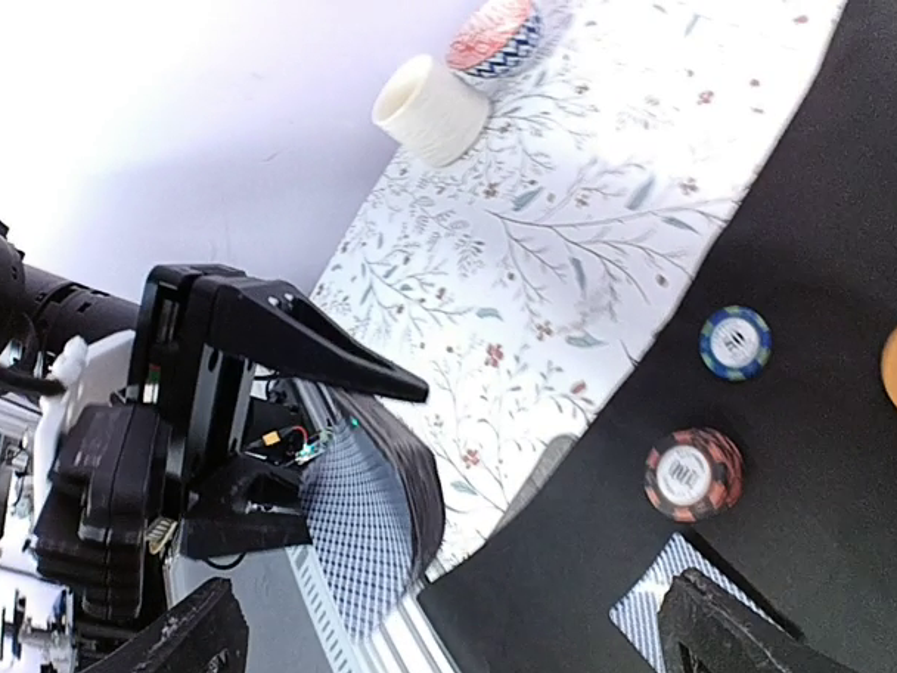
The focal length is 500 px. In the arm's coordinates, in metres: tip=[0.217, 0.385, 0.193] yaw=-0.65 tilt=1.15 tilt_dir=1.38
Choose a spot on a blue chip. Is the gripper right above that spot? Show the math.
Blue chip: pixel (733, 335)
Where the gripper would land: (716, 582)
Error right in the image: about 0.038 m
Error up in the image: about 0.122 m
Image right, in the arm's axes = (cos(yaw), sin(yaw)) = (cos(-0.65), sin(-0.65)) = (0.796, -0.605)
Image up, in the arm's axes = (-sin(yaw), cos(yaw)) = (0.605, 0.796)
Move = error right * image right + error up * image up = 0.038 * (0.796, -0.605) + 0.122 * (0.605, 0.796) = (0.104, 0.074) m
New position = tip + move = (0.217, 0.385) + (0.104, 0.074) = (0.321, 0.459) m
Length of the move = sqrt(0.104^2 + 0.074^2) = 0.128 m
Lined up (within 0.02 m)? 0.128 >= 0.02, so no
